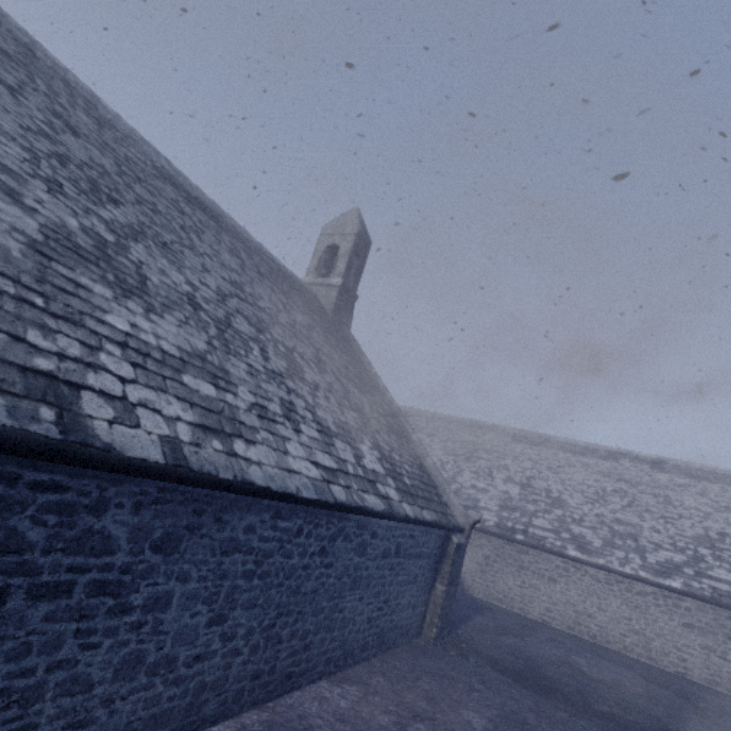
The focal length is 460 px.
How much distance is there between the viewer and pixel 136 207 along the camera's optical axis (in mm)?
7517

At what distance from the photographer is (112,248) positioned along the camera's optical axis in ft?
19.5

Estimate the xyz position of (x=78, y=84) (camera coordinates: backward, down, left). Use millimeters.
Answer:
(-9201, -5481, 5617)

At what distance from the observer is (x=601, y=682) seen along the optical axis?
12456 mm

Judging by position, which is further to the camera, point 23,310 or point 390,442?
point 390,442

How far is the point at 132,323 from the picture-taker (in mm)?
5248

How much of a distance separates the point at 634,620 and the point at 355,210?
1904 cm

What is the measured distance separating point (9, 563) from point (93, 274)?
10.2ft

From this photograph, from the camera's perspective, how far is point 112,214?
21.5 feet

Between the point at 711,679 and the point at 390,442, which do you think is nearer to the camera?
the point at 390,442

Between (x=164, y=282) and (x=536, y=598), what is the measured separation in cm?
1946

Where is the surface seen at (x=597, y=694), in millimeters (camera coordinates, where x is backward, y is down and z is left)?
(-11295, 8170, -5741)

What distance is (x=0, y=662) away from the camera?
3374 millimetres

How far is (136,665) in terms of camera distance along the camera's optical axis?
4.40m

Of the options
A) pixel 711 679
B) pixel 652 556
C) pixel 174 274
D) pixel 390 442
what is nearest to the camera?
pixel 174 274

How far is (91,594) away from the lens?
12.9 ft

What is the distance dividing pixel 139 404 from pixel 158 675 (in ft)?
9.18

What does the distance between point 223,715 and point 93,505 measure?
11.9ft

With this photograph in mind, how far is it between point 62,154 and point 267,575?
6.42m

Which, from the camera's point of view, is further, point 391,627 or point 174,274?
point 391,627

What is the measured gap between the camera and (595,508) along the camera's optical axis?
849 inches

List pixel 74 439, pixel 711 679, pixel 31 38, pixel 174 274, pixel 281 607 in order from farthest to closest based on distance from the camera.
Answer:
pixel 711 679, pixel 31 38, pixel 174 274, pixel 281 607, pixel 74 439

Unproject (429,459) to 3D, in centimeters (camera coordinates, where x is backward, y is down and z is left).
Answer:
(-1406, 289, -194)
